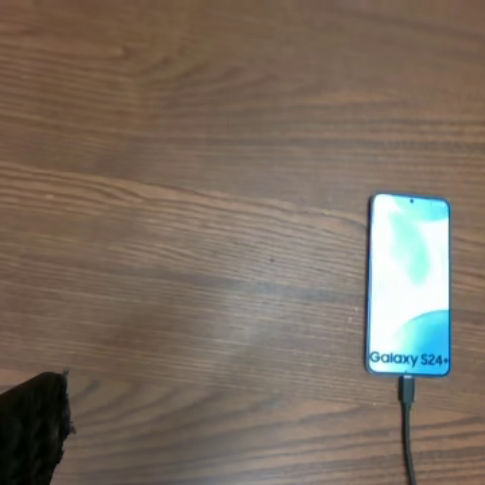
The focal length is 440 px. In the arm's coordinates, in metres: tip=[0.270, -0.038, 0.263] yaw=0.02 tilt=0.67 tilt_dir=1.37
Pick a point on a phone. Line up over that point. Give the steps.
Phone: pixel (408, 350)
Where the gripper would land: (222, 349)
Error right in the image ≈ 0.158 m
Error up in the image ≈ 0.000 m
Image right, in the arm's axes = (cos(yaw), sin(yaw)) = (cos(0.02), sin(0.02)) = (1.000, 0.020)
Image up, in the arm's axes = (-sin(yaw), cos(yaw)) = (-0.020, 1.000)
Move = error right * image right + error up * image up = 0.158 * (1.000, 0.020) + 0.000 * (-0.020, 1.000) = (0.158, 0.003) m
Target = tip + move = (0.270, -0.038) + (0.158, 0.003) = (0.428, -0.035) m
Distance to move = sqrt(0.158^2 + 0.003^2) = 0.158 m
Lined up to begin with (within 0.02 m)? 0.158 >= 0.02, so no
